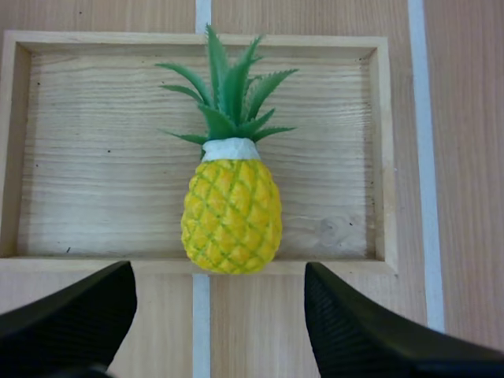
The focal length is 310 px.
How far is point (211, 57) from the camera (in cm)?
16.5
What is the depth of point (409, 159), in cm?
22.3
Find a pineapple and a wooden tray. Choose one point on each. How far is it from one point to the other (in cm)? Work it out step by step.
Pineapple: at (231, 220), depth: about 15.3 cm
Wooden tray: at (93, 180), depth: about 21.2 cm
Difference in the image plane: about 10.3 cm
Depth difference = 21.2 - 15.3 = 5.9 cm
Distance = sqrt(difference in the image plane^2 + depth difference^2) = sqrt(10.3^2 + 5.9^2) = 11.9 cm
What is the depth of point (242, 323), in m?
0.211
